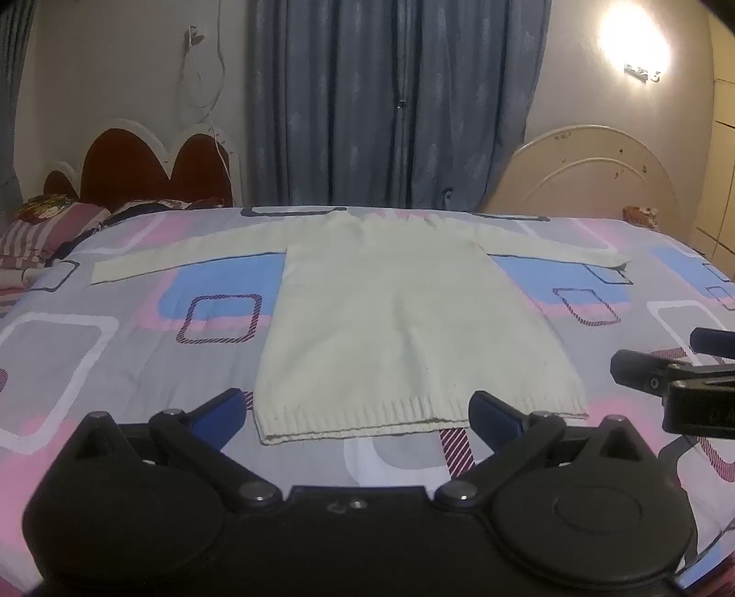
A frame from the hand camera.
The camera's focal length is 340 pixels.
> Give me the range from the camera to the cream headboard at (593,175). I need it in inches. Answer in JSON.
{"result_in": 61.1}
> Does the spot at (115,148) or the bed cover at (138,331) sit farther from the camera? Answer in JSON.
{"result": "spot at (115,148)"}
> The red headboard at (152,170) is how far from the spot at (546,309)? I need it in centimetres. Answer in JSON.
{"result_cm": 183.6}
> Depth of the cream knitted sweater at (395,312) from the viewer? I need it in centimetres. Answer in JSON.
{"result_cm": 45.4}
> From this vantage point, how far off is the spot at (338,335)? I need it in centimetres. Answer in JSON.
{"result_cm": 40.9}
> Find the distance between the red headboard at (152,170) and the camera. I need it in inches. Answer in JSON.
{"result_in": 56.7}
